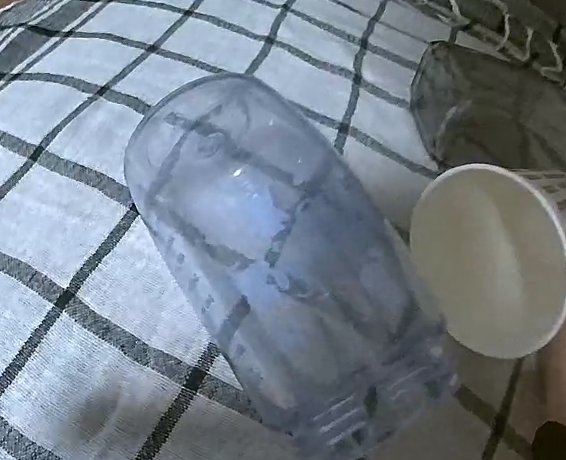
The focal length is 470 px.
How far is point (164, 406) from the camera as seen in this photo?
0.150m

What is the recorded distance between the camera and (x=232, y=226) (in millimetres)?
129

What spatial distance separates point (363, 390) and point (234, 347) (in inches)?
1.53

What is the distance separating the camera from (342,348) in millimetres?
115

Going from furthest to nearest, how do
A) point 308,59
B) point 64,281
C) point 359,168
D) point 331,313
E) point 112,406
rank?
point 308,59 → point 359,168 → point 64,281 → point 112,406 → point 331,313

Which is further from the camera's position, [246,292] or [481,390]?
[481,390]

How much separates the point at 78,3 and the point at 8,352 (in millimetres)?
267

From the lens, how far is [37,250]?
0.174 m

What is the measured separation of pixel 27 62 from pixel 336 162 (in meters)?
0.213

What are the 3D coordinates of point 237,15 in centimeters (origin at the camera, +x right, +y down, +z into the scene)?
(-2.1, -15.2, 30.8)

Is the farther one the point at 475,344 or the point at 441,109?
the point at 441,109

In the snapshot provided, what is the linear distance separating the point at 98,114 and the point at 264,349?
16.5 centimetres

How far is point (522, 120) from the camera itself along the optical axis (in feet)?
0.790

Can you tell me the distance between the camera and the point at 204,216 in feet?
0.433

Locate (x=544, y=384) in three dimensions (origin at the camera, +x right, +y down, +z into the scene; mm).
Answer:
(130, 61, 193)

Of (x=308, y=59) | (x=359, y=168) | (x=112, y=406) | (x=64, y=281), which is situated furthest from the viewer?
(x=308, y=59)

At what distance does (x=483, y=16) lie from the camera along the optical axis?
366 mm

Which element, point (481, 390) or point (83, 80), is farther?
point (83, 80)

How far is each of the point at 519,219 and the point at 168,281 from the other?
13.5 cm

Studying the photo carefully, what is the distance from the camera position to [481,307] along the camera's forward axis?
17.5 cm

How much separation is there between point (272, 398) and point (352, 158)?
151 millimetres

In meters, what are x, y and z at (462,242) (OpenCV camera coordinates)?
(0.072, 0.001, 0.177)

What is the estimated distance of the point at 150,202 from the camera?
146 millimetres
